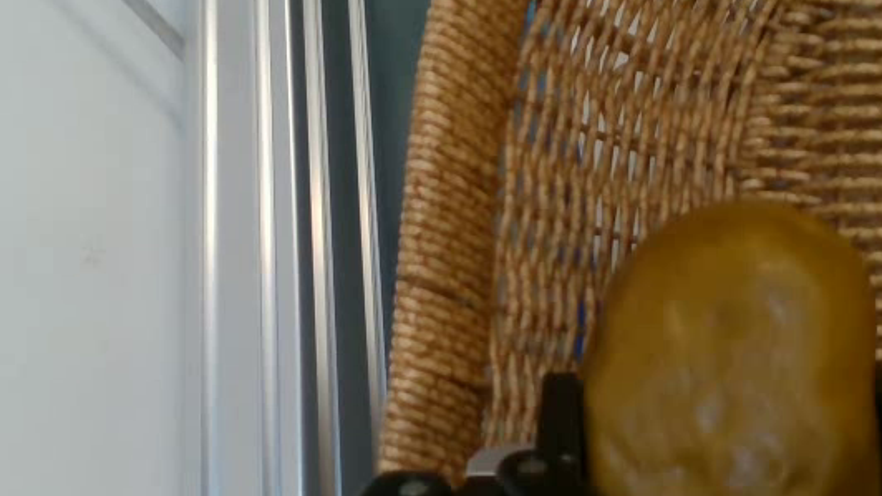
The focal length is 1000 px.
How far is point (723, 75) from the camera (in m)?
0.24
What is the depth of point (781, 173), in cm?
23.5
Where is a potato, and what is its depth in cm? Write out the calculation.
Position in the image: (738, 390)
Edges: (585, 396), (875, 385)
Apparent span = √((875 - 585)² + (396 - 385)²) = 290 px
Actual span ≈ 4.7 cm
Depth = focal length × actual span / apparent span = 1000 × 4.7 / 290 = 16.2 cm
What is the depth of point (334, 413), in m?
0.35
